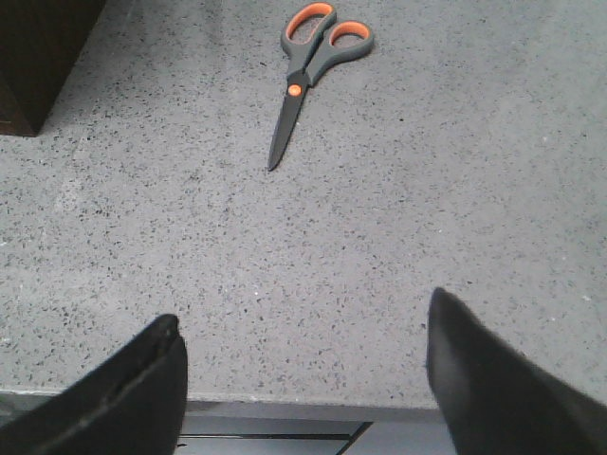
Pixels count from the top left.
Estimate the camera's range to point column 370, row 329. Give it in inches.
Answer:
Point column 370, row 329 sits about 10.6 in away.
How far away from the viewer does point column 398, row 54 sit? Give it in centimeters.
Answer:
The camera is 41.8 cm from point column 398, row 54.
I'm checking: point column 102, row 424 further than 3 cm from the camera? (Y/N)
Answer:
Y
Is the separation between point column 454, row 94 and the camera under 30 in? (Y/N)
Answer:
Y
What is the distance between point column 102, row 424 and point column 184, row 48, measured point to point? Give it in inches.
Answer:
About 14.7 in.
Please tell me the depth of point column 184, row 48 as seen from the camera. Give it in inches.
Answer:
It's roughly 15.6 in from the lens.
